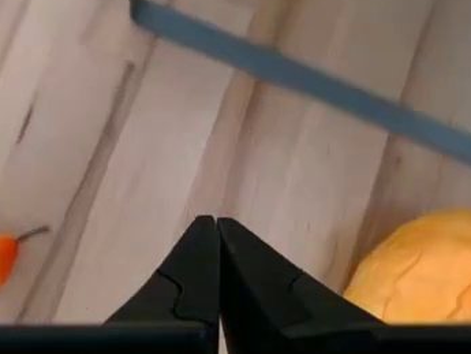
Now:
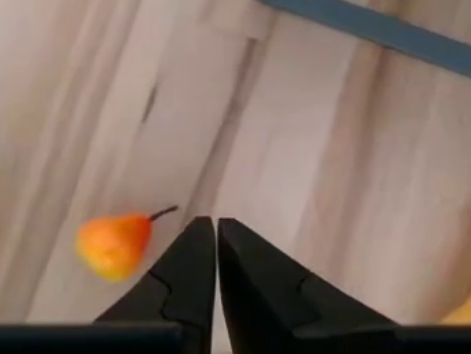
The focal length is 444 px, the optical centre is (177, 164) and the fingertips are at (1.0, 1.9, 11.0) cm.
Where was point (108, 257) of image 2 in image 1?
out of view
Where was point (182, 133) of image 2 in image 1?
[56, 154]
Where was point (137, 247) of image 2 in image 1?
[3, 270]
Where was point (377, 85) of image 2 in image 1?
[251, 112]
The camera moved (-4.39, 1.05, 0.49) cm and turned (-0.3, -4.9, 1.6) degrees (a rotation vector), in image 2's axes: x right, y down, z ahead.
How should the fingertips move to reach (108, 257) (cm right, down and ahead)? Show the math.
Same point in image 1: out of view, so can't triangulate
Depth by eye: about 19.5 cm
Right of the camera = (x - centre x) * depth / focal length = (108 - 177) * 19.5 / 444 = -3.0 cm
Down from the camera = (y - centre y) * depth / focal length = (257 - 164) * 19.5 / 444 = 4.1 cm
From the fingertips = (right, down, depth) - fingertips = (-3.0, 4.1, 19.5) - (1.0, 1.9, 11.0) = (-4.0, 2.2, 8.5) cm
Would the fingertips close on that exact spot? no
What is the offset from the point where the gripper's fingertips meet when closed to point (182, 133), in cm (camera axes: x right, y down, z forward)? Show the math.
Same point in image 1: (56, 154)
Lens distortion: small
Corrected for the turn = (56, 154) rotated by (0.3, 4.9, -1.6) degrees = (96, 155)
Parallax in x = 96 - 182 = -86 px
Pixels from centre = 96 - 177 = -81 px
Depth = (focal length * move right - pixels from centre * move ahead) / parallax = (444 * (-4.39) - (-81) * 0.49) / (-86) = (-1949.16 - (-39.69)) / (-86) = -1909.47 / (-86) = 22.2 cm
Right of the camera = (x - centre x) * depth / focal length = (182 - 177) * 22.2 / 444 = 0.2 cm
Down from the camera = (y - centre y) * depth / focal length = (133 - 164) * 22.2 / 444 = -1.5 cm
From the fingertips = (right, down, depth) - fingertips = (0.2, -1.5, 22.2) - (1.0, 1.9, 11.0) = (-0.8, -3.4, 11.2) cm
Would the fingertips close on that exact spot? no
